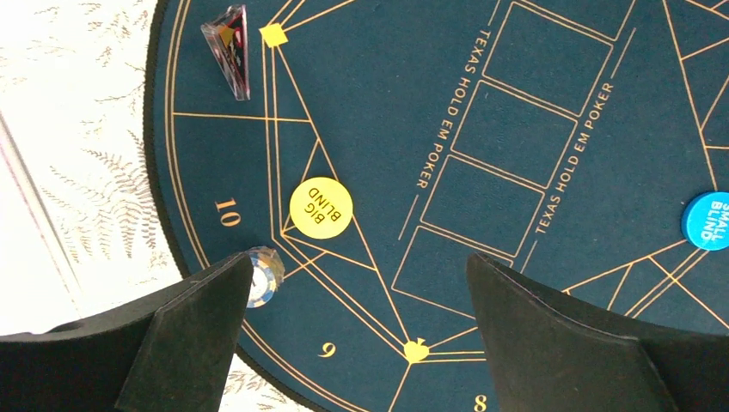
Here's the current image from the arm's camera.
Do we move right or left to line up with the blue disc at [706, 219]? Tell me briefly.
My answer: right.
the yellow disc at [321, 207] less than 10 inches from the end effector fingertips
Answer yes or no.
yes
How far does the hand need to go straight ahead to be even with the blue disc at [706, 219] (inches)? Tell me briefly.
4.3 inches from the fingertips.
